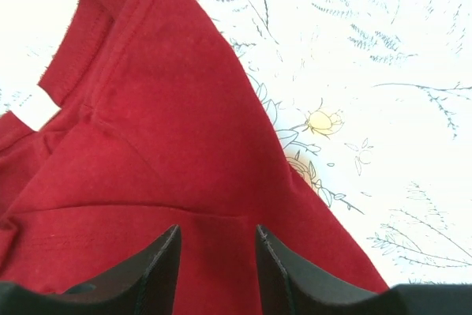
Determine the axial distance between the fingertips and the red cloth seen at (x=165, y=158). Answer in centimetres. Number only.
4.6

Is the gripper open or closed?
The gripper is open.

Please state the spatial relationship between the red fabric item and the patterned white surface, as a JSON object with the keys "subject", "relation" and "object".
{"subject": "red fabric item", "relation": "on", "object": "patterned white surface"}

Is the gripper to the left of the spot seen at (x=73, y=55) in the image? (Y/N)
N

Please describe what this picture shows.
A red fabric item with visible seams lies on a white surface printed with blue leafy sprigs and yellow flowers, with the dark fingers of a gripper at the bottom edge.

